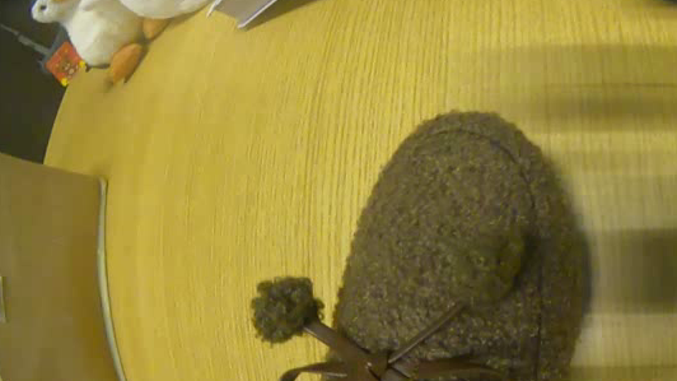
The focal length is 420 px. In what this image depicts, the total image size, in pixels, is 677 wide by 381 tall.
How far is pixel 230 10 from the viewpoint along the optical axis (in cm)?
28.2

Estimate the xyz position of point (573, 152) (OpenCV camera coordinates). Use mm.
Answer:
(98, -21, 157)

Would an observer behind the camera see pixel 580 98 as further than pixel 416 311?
Yes

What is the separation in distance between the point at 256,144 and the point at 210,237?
0.242ft

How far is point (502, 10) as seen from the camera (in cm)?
19.5

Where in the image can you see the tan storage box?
(43, 296)

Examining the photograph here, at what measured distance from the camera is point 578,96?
0.161 metres

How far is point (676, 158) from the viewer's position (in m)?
0.131

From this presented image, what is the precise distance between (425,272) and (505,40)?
149mm

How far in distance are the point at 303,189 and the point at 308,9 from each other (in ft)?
0.500

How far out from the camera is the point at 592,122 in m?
0.155

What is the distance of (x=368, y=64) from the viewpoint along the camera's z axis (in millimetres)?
232

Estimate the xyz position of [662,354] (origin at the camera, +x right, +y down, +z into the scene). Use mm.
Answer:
(123, 76, 116)

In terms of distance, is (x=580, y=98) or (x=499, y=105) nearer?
(x=580, y=98)

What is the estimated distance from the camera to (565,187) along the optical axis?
155 mm

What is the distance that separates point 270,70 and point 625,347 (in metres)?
0.279

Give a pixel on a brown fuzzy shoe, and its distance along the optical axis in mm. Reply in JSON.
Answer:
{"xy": [451, 302], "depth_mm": 105}

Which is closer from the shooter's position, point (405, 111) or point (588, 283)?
point (588, 283)

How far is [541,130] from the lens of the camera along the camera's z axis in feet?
0.549
